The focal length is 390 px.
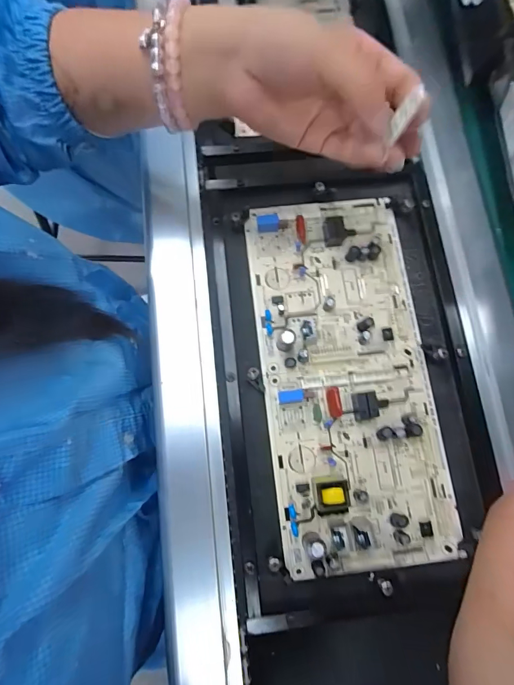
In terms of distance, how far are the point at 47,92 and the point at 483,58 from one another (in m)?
0.343

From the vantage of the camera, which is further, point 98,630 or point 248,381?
point 248,381

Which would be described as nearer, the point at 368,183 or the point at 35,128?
the point at 35,128

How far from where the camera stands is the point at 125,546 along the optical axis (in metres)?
0.263

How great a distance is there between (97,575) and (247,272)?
0.766ft

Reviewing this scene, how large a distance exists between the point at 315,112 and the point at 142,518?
299mm

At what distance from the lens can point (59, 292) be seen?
0.250 meters

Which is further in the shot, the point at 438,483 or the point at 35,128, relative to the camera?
the point at 438,483

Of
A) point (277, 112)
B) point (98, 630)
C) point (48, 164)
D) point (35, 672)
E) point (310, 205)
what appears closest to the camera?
point (35, 672)

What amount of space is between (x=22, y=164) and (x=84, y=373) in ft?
0.521

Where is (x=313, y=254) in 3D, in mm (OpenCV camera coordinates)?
(48, -74, 332)

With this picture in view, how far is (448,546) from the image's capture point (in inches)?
11.10

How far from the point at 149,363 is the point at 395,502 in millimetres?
231

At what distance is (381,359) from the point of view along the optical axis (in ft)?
1.023

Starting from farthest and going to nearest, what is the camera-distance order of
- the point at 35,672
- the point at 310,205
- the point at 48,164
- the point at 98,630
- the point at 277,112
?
the point at 310,205, the point at 48,164, the point at 277,112, the point at 98,630, the point at 35,672

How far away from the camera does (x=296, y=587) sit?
0.272 metres

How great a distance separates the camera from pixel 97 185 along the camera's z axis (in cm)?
62.8

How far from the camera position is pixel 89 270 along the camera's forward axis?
0.296 meters

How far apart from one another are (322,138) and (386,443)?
0.719 feet

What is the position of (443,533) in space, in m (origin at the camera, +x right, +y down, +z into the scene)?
(0.134, 0.137, 0.280)

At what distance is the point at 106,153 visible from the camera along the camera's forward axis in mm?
564

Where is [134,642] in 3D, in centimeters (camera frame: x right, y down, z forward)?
(-7.7, 18.9, 24.6)

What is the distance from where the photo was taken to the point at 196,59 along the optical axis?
0.751ft
